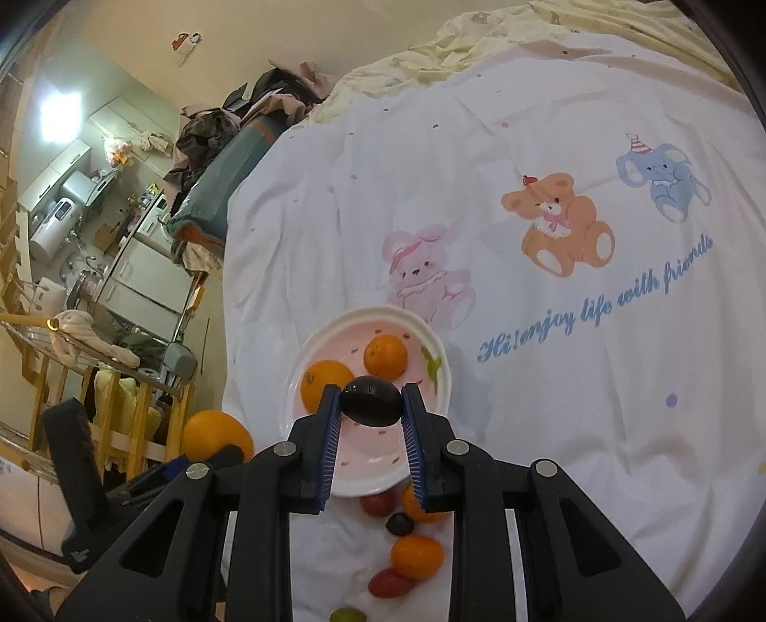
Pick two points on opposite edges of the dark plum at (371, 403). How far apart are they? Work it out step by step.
Actual size ~ 2.1 cm
Edge pixels: (365, 426), (379, 378)
Apparent size = sqrt((379 - 365)**2 + (426 - 378)**2) = 50 px
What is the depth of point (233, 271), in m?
0.49
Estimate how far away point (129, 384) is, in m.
1.44
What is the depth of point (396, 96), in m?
0.56
